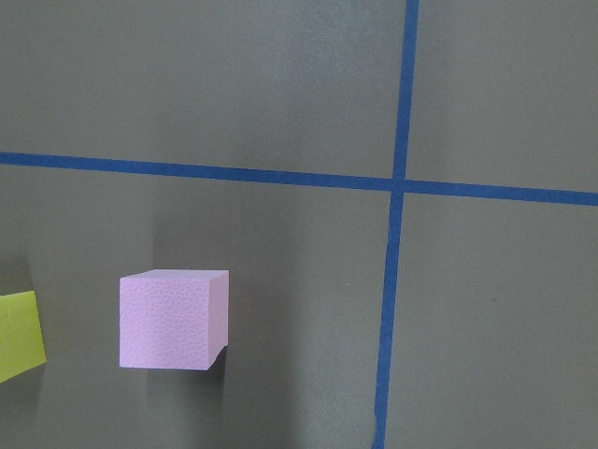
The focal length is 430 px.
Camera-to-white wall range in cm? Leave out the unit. not in frame
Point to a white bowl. not in view
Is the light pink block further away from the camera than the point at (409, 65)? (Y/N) N
